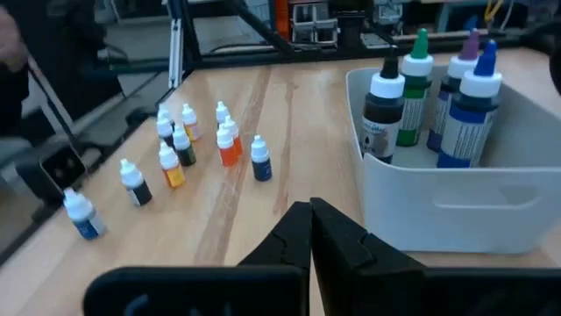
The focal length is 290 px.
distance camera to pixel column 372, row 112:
25.1 cm
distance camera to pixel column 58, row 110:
226.2 cm
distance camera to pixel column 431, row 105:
31.5 cm
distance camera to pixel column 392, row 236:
20.3 cm
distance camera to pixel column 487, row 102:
22.9 cm
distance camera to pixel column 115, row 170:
34.0 cm
